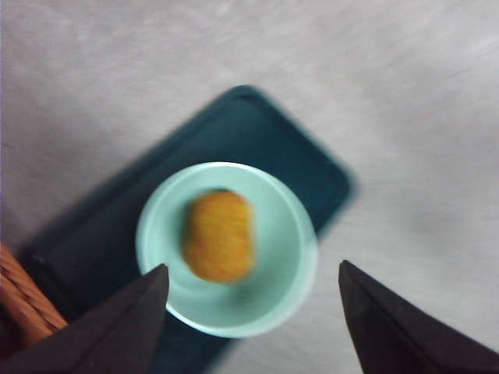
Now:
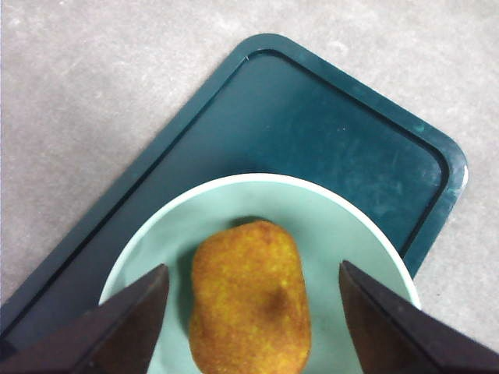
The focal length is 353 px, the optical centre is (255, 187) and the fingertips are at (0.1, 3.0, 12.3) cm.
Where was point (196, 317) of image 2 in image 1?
[194, 236]
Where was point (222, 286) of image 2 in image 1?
[208, 221]
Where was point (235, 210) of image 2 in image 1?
[217, 184]
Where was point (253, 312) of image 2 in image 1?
[223, 236]
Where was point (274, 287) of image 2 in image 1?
[235, 226]
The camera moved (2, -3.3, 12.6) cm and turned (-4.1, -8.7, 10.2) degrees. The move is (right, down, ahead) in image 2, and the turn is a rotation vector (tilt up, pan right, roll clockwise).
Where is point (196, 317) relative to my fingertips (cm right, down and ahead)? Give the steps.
Match in image 1: (194, 236)
Lens distortion: small
Without the rotation = (194, 236) rotated by (4.1, 8.7, -10.2) degrees = (255, 215)
Parallax in y = 215 - 317 = -102 px
Pixels from centre = 215 - 187 = 28 px
Depth = (focal length * move down - pixels from centre * move ahead) / parallax = (353 * (-3.3) - 28 * 12.6) / (-102) = (-1164.9 - 352.8) / (-102) = -1517.7 / (-102) = 14.9 cm
Right of the camera = (x - centre x) * depth / focal length = (196 - 255) * 14.9 / 353 = -2.5 cm
Down from the camera = (y - centre y) * depth / focal length = (317 - 187) * 14.9 / 353 = 5.5 cm
From the fingertips = (right, down, depth) - fingertips = (-2.5, 5.5, 14.9) - (0.1, 3.0, 12.3) = (-2.6, 2.5, 2.6) cm
Is that point where the fingertips would close? no
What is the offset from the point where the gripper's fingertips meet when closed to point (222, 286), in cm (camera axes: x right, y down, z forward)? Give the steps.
Match in image 1: (208, 221)
Lens distortion: small
Without the rotation = (208, 221) rotated by (4.1, 8.7, -10.2) degrees = (266, 199)
Parallax in y = 199 - 286 = -87 px
Pixels from centre = 199 - 187 = 12 px
Depth = (focal length * move down - pixels from centre * move ahead) / parallax = (353 * (-3.3) - 12 * 12.6) / (-87) = (-1164.9 - 151.2) / (-87) = -1316.1 / (-87) = 15.1 cm
Right of the camera = (x - centre x) * depth / focal length = (222 - 255) * 15.1 / 353 = -1.4 cm
Down from the camera = (y - centre y) * depth / focal length = (286 - 187) * 15.1 / 353 = 4.2 cm
From the fingertips = (right, down, depth) - fingertips = (-1.4, 4.2, 15.1) - (0.1, 3.0, 12.3) = (-1.5, 1.2, 2.8) cm
Is that point where the fingertips would close? no
